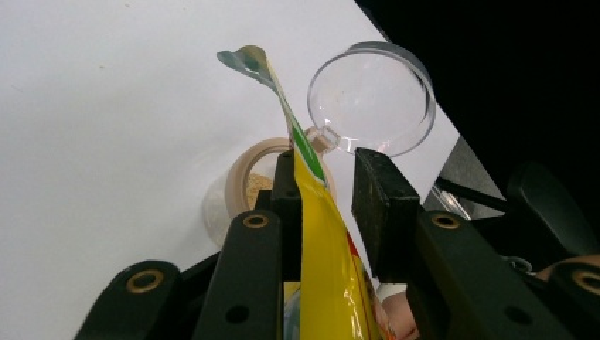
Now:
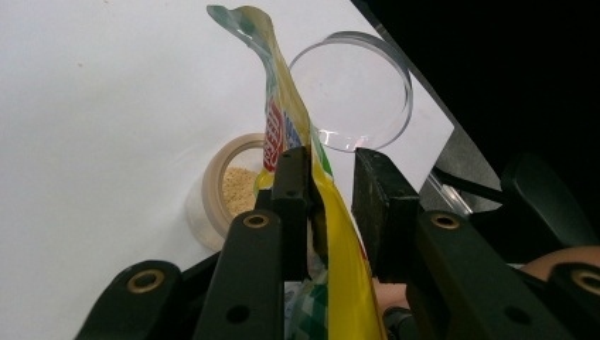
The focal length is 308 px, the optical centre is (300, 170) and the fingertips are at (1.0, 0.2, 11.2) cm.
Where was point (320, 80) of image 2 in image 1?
[344, 88]
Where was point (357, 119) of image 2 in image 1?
[379, 126]
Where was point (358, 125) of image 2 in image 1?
[380, 132]
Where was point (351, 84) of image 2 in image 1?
[373, 92]
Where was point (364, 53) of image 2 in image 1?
[388, 62]
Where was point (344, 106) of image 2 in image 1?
[366, 113]
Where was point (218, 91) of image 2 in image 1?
[235, 95]
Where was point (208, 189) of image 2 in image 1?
[233, 191]
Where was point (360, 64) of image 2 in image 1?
[383, 72]
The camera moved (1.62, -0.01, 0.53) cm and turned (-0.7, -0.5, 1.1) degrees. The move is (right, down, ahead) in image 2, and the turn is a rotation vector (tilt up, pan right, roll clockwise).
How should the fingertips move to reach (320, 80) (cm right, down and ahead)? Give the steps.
Match in image 1: (344, 88)
Lens distortion: small
Corrected for the turn = (344, 88) rotated by (0.7, 0.5, -1.1) degrees = (345, 83)
Parallax in x = 345 − 320 = 25 px
Pixels from centre = 345 − 300 = 45 px
Depth = (focal length × move right − pixels from centre × move ahead) ÷ parallax = (308 × 1.62 − 45 × 0.53) ÷ 25 = (498.96 − 23.85) ÷ 25 = 475.11 ÷ 25 = 19.0 cm
Right of the camera = (x − centre x) × depth ÷ focal length = (320 − 300) × 19.0 ÷ 308 = 1.2 cm
Down from the camera = (y − centre y) × depth ÷ focal length = (80 − 170) × 19.0 ÷ 308 = -5.6 cm
From the fingertips = (right, down, depth) − fingertips = (1.2, -5.6, 19.0) − (1.0, 0.2, 11.2) = (0.2, -5.8, 7.8) cm
Between the fingers? no
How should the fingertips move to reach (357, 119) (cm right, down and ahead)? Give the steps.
Match in image 1: (379, 126)
Lens distortion: small
Corrected for the turn = (379, 126) rotated by (0.7, 0.5, -1.1) degrees = (381, 121)
Parallax in x = 381 − 357 = 24 px
Pixels from centre = 381 − 300 = 81 px
Depth = (focal length × move right − pixels from centre × move ahead) ÷ parallax = (308 × 1.62 − 81 × 0.53) ÷ 24 = (498.96 − 42.93) ÷ 24 = 456.03 ÷ 24 = 19.0 cm
Right of the camera = (x − centre x) × depth ÷ focal length = (357 − 300) × 19.0 ÷ 308 = 3.5 cm
Down from the camera = (y − centre y) × depth ÷ focal length = (119 − 170) × 19.0 ÷ 308 = -3.1 cm
From the fingertips = (right, down, depth) − fingertips = (3.5, -3.1, 19.0) − (1.0, 0.2, 11.2) = (2.5, -3.3, 7.8) cm
Between the fingers? no
